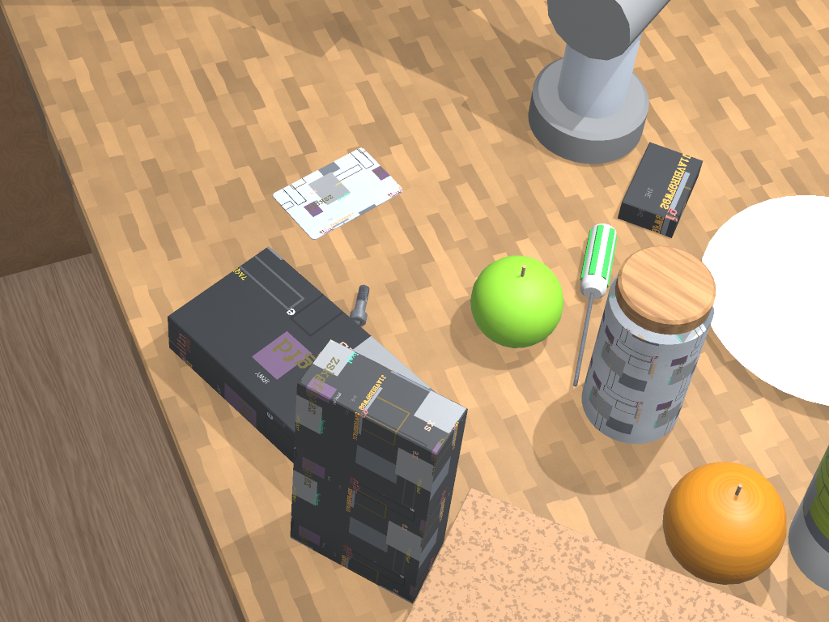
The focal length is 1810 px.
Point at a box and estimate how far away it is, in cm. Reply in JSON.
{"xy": [660, 189], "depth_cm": 137.4}
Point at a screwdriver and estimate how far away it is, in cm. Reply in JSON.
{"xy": [596, 274], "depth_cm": 132.1}
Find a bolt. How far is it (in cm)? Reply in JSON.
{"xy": [360, 306], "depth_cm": 129.9}
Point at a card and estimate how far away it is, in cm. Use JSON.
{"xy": [337, 193], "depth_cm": 137.3}
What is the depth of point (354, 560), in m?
1.168
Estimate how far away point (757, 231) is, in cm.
136.9
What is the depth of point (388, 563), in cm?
114.7
